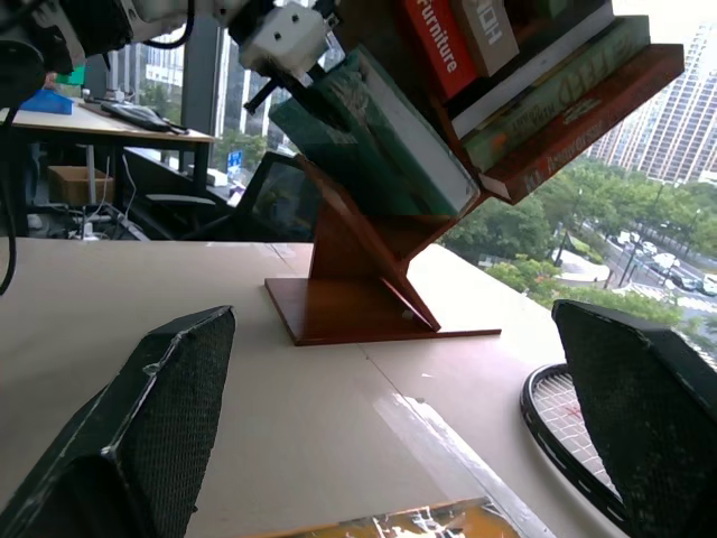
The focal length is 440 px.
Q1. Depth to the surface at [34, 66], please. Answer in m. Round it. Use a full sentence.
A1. The distance from the camera to the surface at [34, 66] is 0.29 m.

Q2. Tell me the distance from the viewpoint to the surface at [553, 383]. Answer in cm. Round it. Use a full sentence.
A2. The range from the camera to the surface at [553, 383] is 46 cm.

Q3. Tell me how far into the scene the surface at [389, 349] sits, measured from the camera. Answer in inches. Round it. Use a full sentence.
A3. Along the camera's viewing axis, the surface at [389, 349] is 19 in out.

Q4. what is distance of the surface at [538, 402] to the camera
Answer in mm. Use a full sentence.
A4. The z-distance from the camera to the surface at [538, 402] is 420 mm.

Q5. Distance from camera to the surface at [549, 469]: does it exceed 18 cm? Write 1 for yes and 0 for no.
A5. 1

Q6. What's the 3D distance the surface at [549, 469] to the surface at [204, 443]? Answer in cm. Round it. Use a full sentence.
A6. From the surface at [549, 469] to the surface at [204, 443] it is 35 cm.

